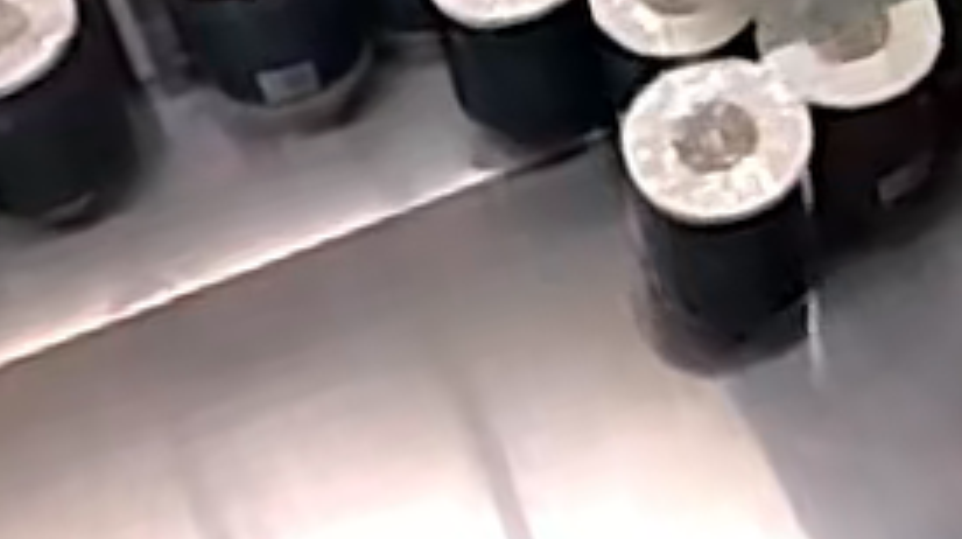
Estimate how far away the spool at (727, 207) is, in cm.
116.7
